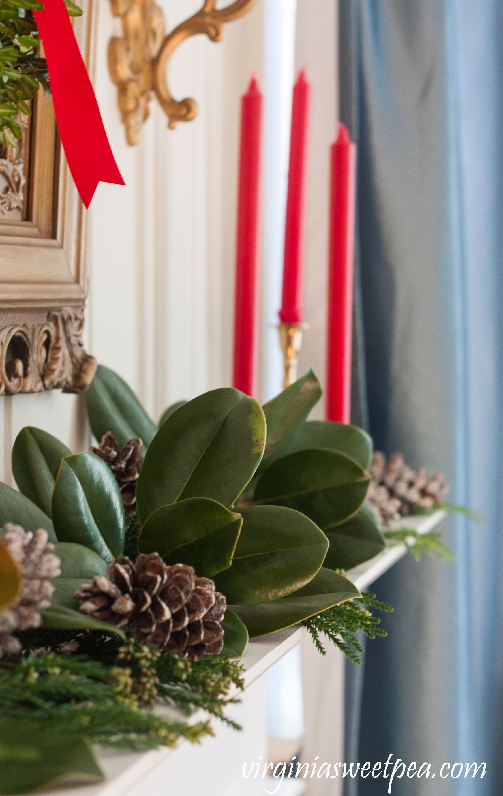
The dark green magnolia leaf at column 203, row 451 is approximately 6 centimetres in width.
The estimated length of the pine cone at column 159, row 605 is 7 centimetres.
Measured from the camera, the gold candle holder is 83 centimetres away.
